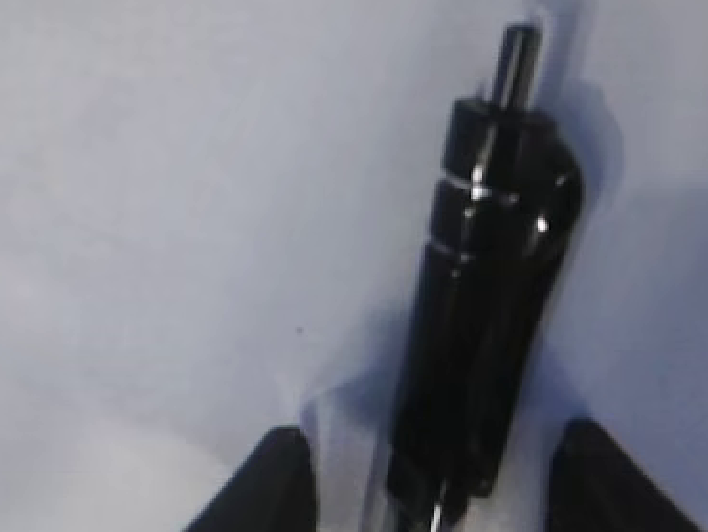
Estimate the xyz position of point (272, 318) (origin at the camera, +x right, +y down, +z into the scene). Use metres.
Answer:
(-0.010, 0.007, 0.120)

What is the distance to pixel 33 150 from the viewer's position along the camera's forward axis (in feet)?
0.390

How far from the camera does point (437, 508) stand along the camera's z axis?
11.4 centimetres

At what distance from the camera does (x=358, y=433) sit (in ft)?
0.405

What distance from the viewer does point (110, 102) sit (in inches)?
4.50

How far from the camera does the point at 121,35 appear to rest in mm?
111

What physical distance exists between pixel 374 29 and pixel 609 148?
30 mm

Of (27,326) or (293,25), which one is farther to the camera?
(27,326)

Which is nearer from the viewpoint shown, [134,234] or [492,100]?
[492,100]

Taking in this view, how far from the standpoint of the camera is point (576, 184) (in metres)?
0.101

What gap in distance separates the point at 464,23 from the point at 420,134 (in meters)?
0.013

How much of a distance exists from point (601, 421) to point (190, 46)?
67 mm

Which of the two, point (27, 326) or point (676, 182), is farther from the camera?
point (27, 326)

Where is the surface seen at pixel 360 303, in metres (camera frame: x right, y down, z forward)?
(0.001, 0.005, 0.117)

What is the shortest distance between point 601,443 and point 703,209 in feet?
0.096

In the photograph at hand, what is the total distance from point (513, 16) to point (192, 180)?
4.3cm

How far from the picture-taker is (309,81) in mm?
108

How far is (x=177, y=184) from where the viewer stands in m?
0.116

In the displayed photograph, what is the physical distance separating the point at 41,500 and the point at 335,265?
0.058m

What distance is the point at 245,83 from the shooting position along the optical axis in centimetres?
11.0

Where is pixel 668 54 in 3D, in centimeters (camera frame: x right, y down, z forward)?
(3.4, -2.3, 9.9)
